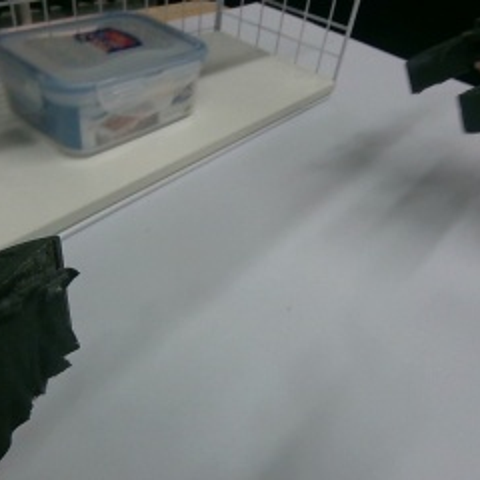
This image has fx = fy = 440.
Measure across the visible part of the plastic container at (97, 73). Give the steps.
Physical size ≈ 12.8 cm
Opposite edges: (9, 98), (201, 67)
Apparent size = sqrt((201 - 9)^2 + (98 - 67)^2) = 194 px
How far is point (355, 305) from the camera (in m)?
0.24
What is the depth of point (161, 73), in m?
0.28
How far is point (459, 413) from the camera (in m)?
0.20
